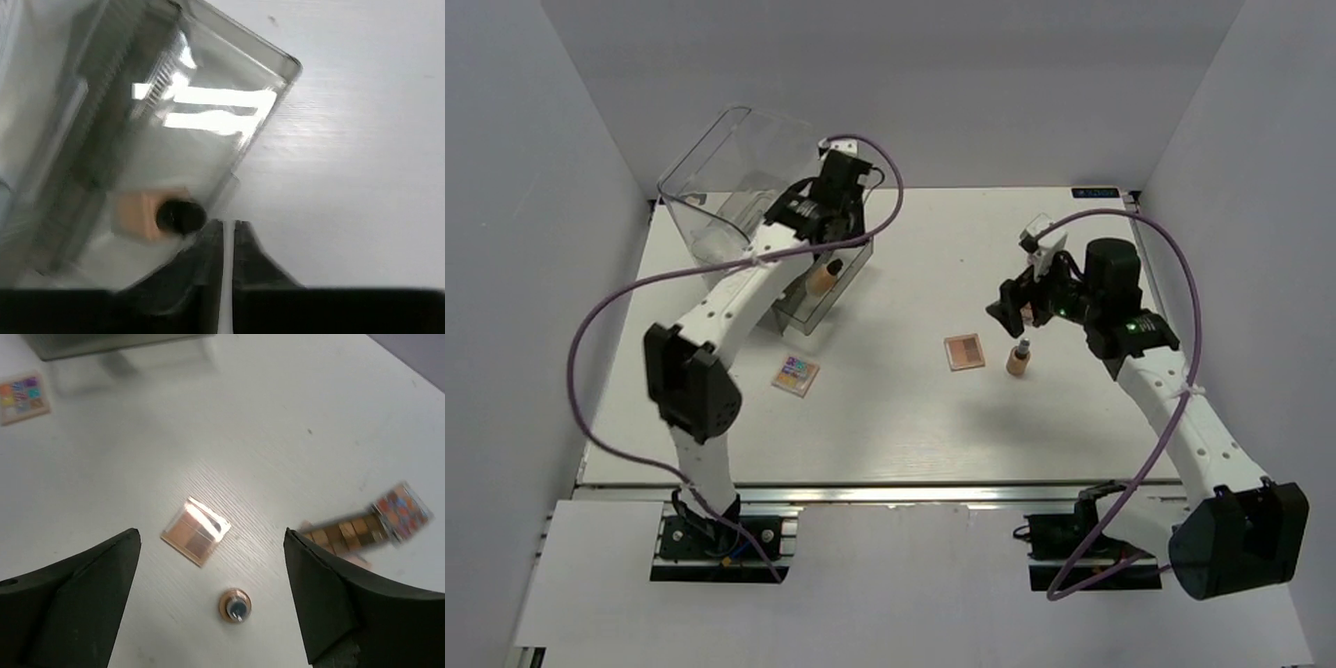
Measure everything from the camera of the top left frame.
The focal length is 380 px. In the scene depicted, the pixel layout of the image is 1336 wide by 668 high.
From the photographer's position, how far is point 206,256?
0.335ft

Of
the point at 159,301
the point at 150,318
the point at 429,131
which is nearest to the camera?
the point at 150,318

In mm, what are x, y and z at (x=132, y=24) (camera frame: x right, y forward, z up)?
(-57, 248, 89)

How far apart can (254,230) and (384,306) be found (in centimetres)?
32.5

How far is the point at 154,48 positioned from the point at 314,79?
0.486 ft

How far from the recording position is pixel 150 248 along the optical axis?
0.359m

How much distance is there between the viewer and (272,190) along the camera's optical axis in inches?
13.84

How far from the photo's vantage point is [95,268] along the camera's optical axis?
1.190ft

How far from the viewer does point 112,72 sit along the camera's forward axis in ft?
0.829

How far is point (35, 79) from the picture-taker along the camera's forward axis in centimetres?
20.8

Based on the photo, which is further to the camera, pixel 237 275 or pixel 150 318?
pixel 237 275

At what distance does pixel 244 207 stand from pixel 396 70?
0.612ft

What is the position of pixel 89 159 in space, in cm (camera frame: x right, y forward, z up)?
(-12.2, 36.0, 0.6)

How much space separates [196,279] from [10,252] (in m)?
0.187

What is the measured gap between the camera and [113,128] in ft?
1.174

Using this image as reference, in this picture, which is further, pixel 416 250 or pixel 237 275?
pixel 416 250

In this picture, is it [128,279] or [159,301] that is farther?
[128,279]

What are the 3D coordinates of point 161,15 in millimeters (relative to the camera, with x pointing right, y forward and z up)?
(-55, 353, 135)

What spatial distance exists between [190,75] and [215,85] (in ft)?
0.082

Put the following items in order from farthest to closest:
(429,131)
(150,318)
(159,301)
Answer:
(429,131) → (159,301) → (150,318)

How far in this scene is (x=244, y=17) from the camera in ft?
1.146

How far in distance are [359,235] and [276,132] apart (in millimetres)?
122

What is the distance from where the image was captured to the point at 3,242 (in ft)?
0.709
